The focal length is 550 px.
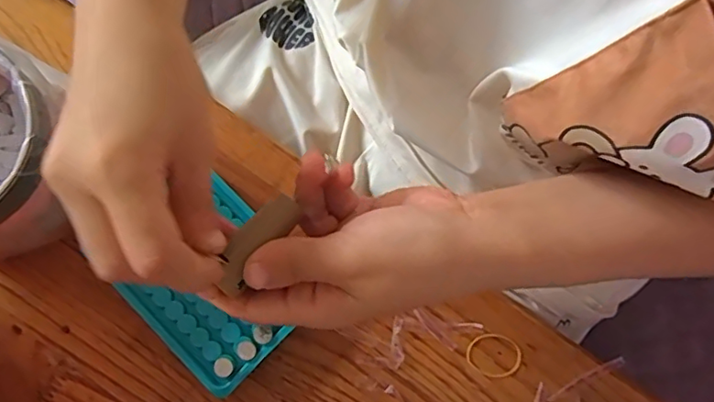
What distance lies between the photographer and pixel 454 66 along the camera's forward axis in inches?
13.00

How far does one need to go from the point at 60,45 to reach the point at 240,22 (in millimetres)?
142

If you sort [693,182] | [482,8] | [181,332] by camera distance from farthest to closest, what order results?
[181,332] > [482,8] > [693,182]

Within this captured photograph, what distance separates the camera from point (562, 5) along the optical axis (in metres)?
0.262

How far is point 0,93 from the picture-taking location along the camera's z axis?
0.320 m

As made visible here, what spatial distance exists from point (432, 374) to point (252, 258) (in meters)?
0.184

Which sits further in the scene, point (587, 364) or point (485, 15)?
point (587, 364)

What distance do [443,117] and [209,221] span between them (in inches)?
7.08

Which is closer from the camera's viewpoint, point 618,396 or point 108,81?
point 108,81

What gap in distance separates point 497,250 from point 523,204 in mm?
41

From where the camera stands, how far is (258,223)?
0.783 feet

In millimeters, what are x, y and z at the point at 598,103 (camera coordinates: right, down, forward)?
(99, -40, 240)

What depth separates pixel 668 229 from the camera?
0.269m

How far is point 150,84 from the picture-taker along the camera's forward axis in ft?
0.640

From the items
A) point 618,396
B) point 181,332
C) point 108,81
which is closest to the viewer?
point 108,81

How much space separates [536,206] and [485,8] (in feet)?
0.360

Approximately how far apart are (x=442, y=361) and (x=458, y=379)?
1.5 cm

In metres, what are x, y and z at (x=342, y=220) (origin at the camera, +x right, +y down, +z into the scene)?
(-0.008, 0.009, 0.260)

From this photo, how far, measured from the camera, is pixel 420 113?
350 mm

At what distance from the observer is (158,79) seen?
0.648 feet

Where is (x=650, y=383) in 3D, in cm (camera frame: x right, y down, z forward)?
(23.2, 14.6, 46.2)

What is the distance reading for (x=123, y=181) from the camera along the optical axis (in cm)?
18.0

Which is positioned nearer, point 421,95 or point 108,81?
point 108,81
